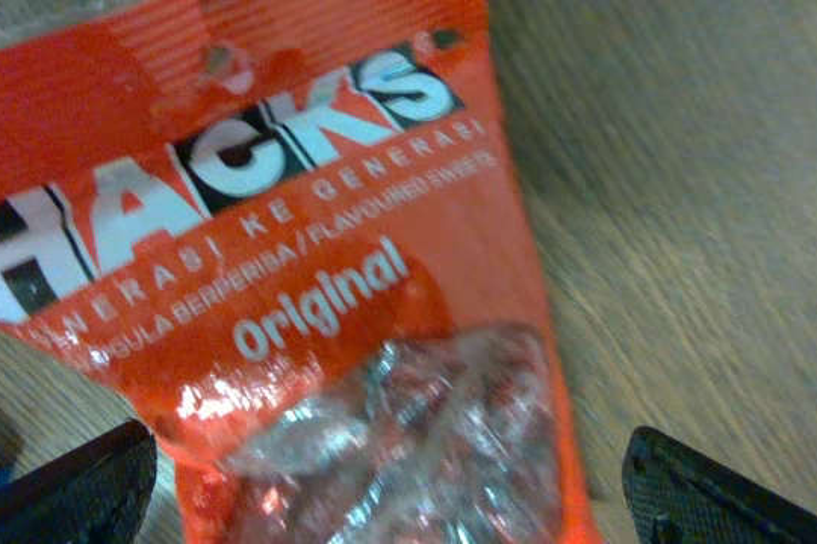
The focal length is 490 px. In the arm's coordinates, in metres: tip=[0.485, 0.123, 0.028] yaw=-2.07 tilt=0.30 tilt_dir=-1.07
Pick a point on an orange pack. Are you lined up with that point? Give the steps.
Orange pack: at (289, 171)
Going straight down, the gripper lands at: (365, 381)
Gap right in the picture ≈ -0.019 m
Gap up in the picture ≈ 0.053 m
Picture right, in the arm's axes = (cos(yaw), sin(yaw)) = (cos(-2.07), sin(-2.07)) = (-0.479, -0.878)
Picture up, in the arm's axes = (-sin(yaw), cos(yaw)) = (0.878, -0.479)
Move = gap right * picture right + gap up * picture up = -0.019 * (-0.479, -0.878) + 0.053 * (0.878, -0.479) = (0.056, -0.009) m
Target = tip + move = (0.485, 0.123) + (0.056, -0.009) = (0.541, 0.114) m
Distance to move = sqrt(0.056^2 + (-0.009)^2) = 0.057 m
Lined up (within 0.02 m)? 0.057 >= 0.02, so no
